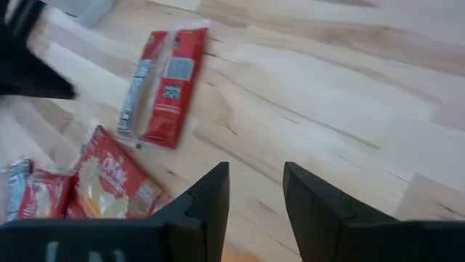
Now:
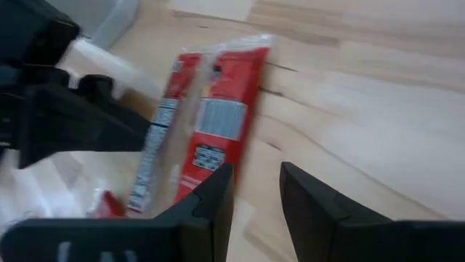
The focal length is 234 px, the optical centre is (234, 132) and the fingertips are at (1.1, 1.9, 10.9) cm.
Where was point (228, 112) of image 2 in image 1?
[184, 65]
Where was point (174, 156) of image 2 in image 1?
[150, 94]
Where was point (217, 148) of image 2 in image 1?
[177, 85]
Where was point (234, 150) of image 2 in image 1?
[187, 86]
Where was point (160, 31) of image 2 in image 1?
[136, 15]
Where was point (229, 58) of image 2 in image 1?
[184, 33]
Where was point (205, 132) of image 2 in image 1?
[170, 77]
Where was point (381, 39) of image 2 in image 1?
[267, 25]
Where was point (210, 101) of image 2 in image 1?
[173, 59]
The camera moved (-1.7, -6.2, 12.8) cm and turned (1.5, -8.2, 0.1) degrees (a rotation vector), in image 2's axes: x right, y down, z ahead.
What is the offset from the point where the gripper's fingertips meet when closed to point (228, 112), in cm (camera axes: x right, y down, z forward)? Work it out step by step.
In image 1: (184, 65)
Lens distortion: small
With the camera's turn undone = (184, 65) rotated by (-1.5, 8.2, -0.1) degrees = (218, 73)
Parallax in y = 73 - 112 = -39 px
Pixels from centre = 73 - 132 = -59 px
Depth = (focal length * move down - pixels from centre * move ahead) / parallax = (234 * (-6.2) - (-59) * 12.8) / (-39) = (-1450.8 - (-755.2)) / (-39) = -695.6 / (-39) = 17.8 cm
Right of the camera = (x - centre x) * depth / focal length = (228 - 234) * 17.8 / 234 = -0.5 cm
Down from the camera = (y - centre y) * depth / focal length = (112 - 132) * 17.8 / 234 = -1.5 cm
From the fingertips = (right, down, depth) - fingertips = (-0.5, -1.5, 17.8) - (1.1, 1.9, 10.9) = (-1.6, -3.4, 6.9) cm
Between the fingers? no
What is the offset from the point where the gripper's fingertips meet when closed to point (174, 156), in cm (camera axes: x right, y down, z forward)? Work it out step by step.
In image 1: (150, 94)
Lens distortion: small
With the camera's turn undone = (150, 94) rotated by (-1.5, 8.2, -0.1) degrees = (186, 102)
Parallax in y = 102 - 156 = -54 px
Pixels from centre = 102 - 132 = -30 px
Depth = (focal length * move down - pixels from centre * move ahead) / parallax = (234 * (-6.2) - (-30) * 12.8) / (-54) = (-1450.8 - (-384)) / (-54) = -1066.8 / (-54) = 19.8 cm
Right of the camera = (x - centre x) * depth / focal length = (174 - 234) * 19.8 / 234 = -5.1 cm
Down from the camera = (y - centre y) * depth / focal length = (156 - 132) * 19.8 / 234 = 2.0 cm
From the fingertips = (right, down, depth) - fingertips = (-5.1, 2.0, 19.8) - (1.1, 1.9, 10.9) = (-6.2, 0.1, 8.9) cm
Between the fingers? no
